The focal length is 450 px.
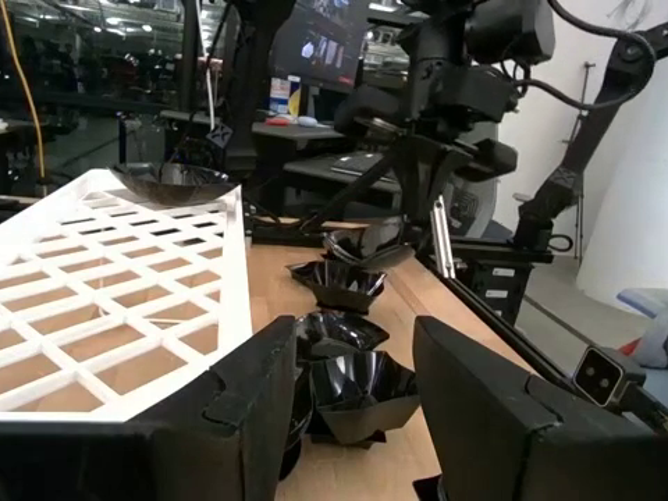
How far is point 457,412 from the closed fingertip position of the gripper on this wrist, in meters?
0.034

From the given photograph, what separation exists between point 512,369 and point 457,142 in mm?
391

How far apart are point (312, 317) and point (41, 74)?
3817 mm

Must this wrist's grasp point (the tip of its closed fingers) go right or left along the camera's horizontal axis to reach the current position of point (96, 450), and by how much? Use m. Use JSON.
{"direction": "left", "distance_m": 0.024}

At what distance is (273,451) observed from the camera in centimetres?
7.7

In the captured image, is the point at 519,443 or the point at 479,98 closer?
the point at 519,443

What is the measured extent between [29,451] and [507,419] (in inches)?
2.27

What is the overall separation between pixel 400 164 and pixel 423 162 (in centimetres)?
2.7

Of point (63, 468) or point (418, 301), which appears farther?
point (418, 301)

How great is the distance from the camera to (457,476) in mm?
81

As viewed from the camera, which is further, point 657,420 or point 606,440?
point 657,420

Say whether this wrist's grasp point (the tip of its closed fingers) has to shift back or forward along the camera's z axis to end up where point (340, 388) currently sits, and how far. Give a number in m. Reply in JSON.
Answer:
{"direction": "forward", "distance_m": 0.210}

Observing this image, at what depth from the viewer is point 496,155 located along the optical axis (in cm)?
46.1

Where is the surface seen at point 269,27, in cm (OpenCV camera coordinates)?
(-9.0, -31.0, 62.1)

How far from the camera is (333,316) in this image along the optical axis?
1.473 ft

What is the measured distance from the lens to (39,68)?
325.4 centimetres

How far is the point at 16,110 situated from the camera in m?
3.213

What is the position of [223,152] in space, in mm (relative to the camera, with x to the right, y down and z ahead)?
(-166, -147, 670)

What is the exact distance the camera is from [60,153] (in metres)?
3.379

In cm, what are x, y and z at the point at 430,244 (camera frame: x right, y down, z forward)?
(17.0, -1.1, 80.8)

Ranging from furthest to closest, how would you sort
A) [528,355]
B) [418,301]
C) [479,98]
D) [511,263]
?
1. [511,263]
2. [418,301]
3. [528,355]
4. [479,98]

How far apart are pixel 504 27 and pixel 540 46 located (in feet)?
0.118

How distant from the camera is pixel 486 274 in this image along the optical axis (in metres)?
0.854

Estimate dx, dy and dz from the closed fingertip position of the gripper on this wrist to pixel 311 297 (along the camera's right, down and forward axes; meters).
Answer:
(-0.036, 0.041, 0.481)

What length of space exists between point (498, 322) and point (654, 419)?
0.241 m

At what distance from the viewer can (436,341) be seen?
90mm

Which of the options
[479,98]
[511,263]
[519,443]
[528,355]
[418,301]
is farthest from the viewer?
[511,263]
